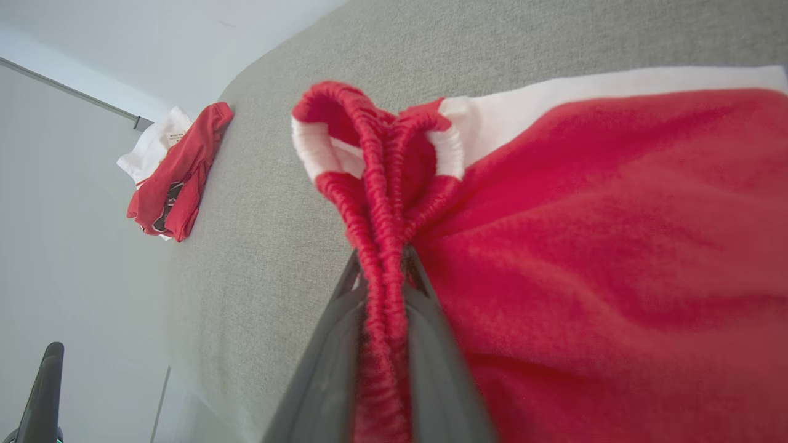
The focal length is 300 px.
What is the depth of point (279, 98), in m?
0.33
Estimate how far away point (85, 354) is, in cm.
86.6
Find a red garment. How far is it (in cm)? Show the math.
Position in the image: (165, 200)
Edges: (153, 234), (199, 115)
Size in pixels = √((199 − 153)² + (234 − 115)²) = 128 px
Physical size ≈ 18.0 cm
Distance = focal length × physical size / size in pixels = 300 × 18.0 / 128 = 42.2 cm
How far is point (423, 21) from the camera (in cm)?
21.4
